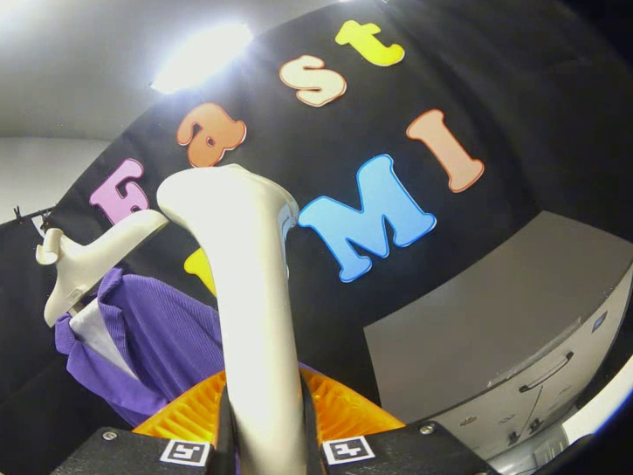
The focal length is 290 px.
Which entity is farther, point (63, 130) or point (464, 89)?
point (63, 130)

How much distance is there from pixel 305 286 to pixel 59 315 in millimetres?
679

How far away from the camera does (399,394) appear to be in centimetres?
36.5

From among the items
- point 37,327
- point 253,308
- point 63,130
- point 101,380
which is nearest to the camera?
point 253,308

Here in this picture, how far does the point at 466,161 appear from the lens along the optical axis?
0.81 meters

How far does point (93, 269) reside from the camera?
1.030 ft

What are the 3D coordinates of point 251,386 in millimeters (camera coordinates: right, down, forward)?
(-23, 68, 97)

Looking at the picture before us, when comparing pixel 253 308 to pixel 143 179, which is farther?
pixel 143 179

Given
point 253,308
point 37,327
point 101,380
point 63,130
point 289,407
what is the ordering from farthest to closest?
point 63,130
point 37,327
point 101,380
point 253,308
point 289,407

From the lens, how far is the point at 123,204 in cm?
82.5

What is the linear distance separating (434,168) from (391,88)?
32.0cm

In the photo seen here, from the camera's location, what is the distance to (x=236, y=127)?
32.18 inches

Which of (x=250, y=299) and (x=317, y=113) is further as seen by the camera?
(x=317, y=113)

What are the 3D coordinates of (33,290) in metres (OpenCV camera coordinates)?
(-1.036, 0.223, 0.654)

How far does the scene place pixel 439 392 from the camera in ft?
1.08

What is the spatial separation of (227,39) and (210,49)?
199mm

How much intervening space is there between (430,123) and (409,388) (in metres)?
0.83

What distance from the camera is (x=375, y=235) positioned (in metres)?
0.85

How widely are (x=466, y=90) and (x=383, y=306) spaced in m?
0.88

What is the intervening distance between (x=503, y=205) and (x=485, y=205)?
3.17 inches

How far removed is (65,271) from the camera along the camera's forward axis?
0.31 m

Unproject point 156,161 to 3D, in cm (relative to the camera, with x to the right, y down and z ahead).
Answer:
(-52.4, -30.0, 82.3)

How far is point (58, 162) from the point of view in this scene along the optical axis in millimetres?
1620
